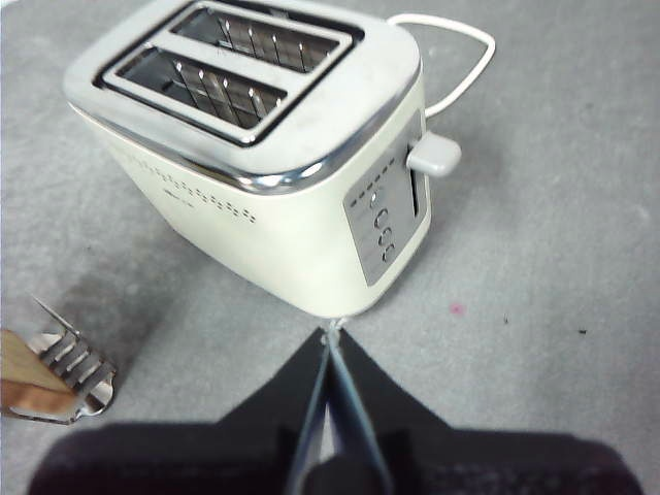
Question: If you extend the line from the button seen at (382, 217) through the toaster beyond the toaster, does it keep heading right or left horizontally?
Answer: Left.

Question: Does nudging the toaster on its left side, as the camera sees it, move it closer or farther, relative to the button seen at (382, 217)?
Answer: Closer.

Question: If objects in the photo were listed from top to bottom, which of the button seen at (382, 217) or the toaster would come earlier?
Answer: The toaster.

